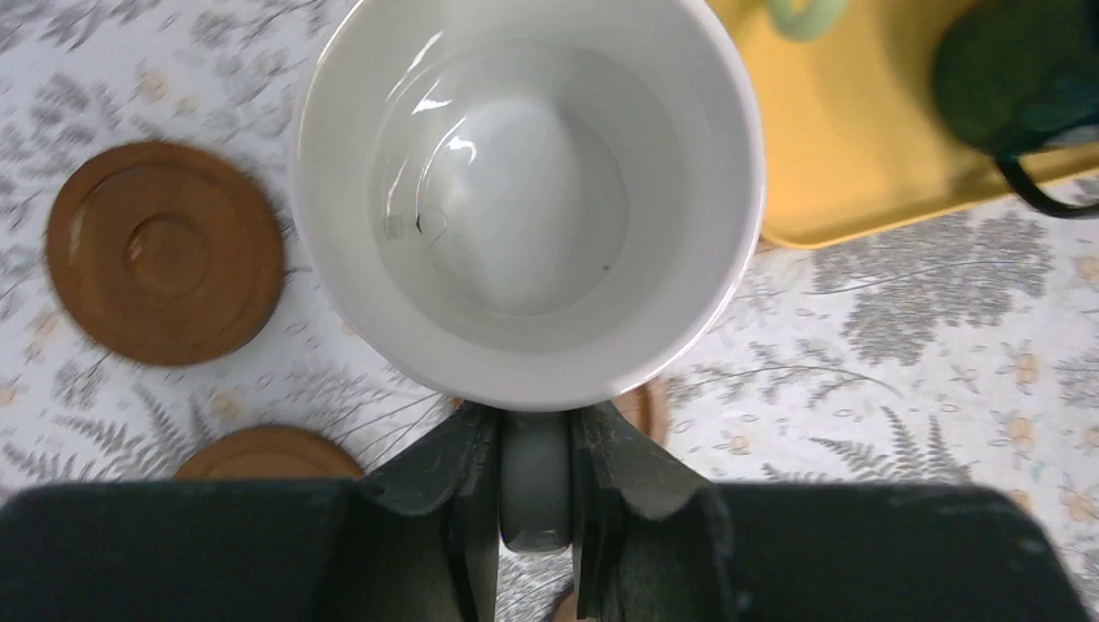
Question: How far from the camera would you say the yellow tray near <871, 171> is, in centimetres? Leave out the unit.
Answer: 28.6

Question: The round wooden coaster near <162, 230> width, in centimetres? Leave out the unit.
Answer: 11.1

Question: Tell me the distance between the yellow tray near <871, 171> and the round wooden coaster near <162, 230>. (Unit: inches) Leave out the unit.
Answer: 14.1

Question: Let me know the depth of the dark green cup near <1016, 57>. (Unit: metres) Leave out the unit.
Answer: 0.237

